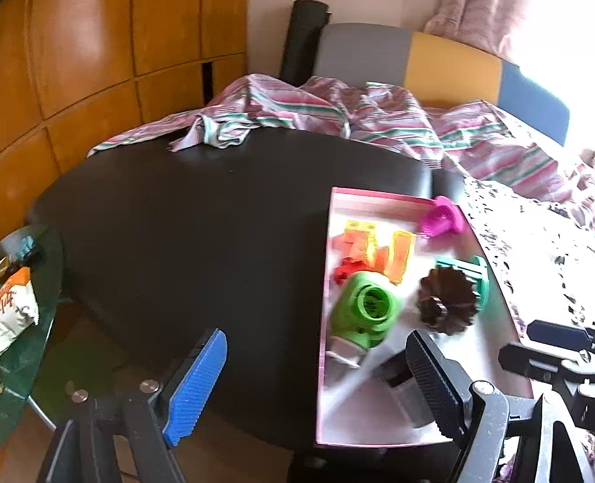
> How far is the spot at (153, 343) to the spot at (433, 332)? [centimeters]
approx. 26.3 centimeters
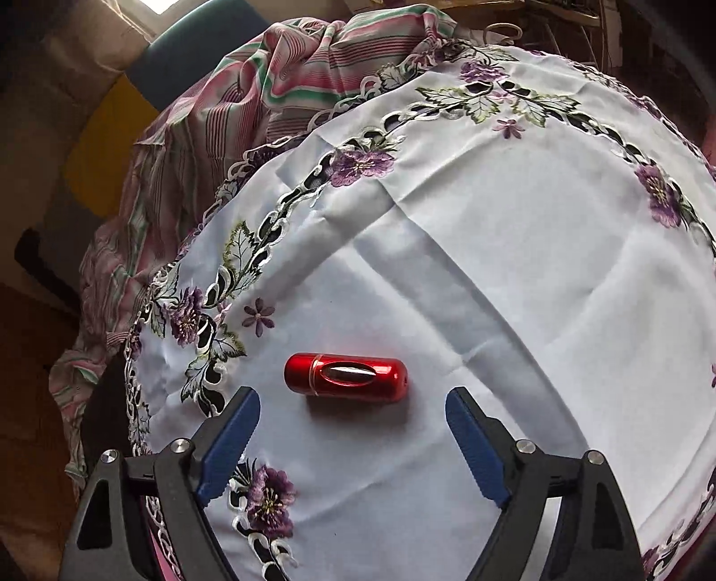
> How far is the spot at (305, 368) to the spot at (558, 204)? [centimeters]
approx. 19.6 centimeters
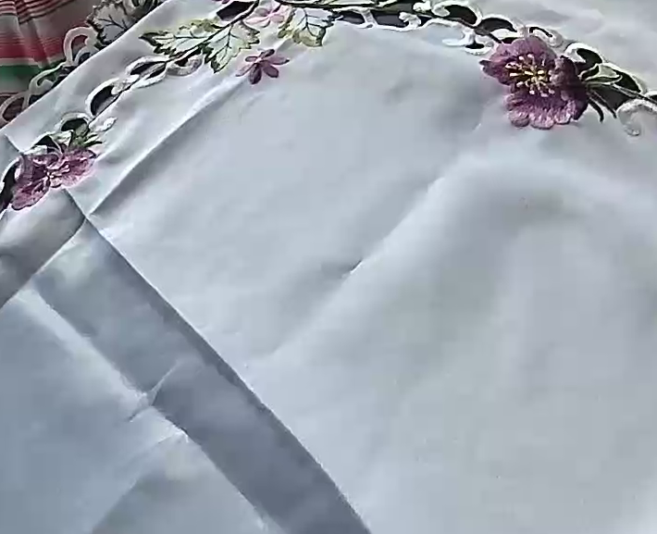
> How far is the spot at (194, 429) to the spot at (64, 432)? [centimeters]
approx. 6.1 centimeters
